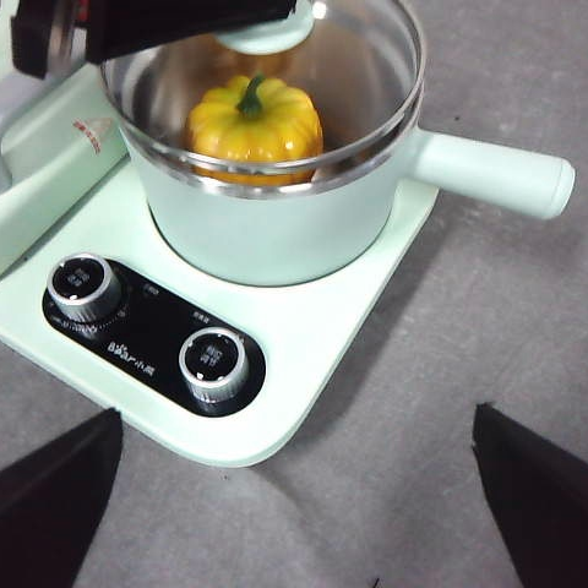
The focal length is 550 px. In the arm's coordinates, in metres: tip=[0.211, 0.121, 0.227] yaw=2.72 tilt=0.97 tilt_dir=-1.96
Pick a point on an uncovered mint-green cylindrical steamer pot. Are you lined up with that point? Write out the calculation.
Uncovered mint-green cylindrical steamer pot: at (257, 235)
Spot straight below the gripper: (312, 568)
Error right in the picture ≈ -0.024 m
Error up in the picture ≈ 0.132 m
Picture right, in the arm's axes = (cos(yaw), sin(yaw)) = (cos(2.72), sin(2.72)) = (-0.912, 0.409)
Picture up, in the arm's axes = (-sin(yaw), cos(yaw)) = (-0.409, -0.912)
Move = error right · picture right + error up · picture up = -0.024 · (-0.912, 0.409) + 0.132 · (-0.409, -0.912) = (-0.032, -0.130) m
Goal = tip + move = (0.211, 0.121) + (-0.032, -0.130) = (0.179, -0.009) m
Length of the move = √((-0.032)² + (-0.130)²) = 0.134 m
Lined up (within 0.02 m)? 0.134 ≥ 0.02, so no
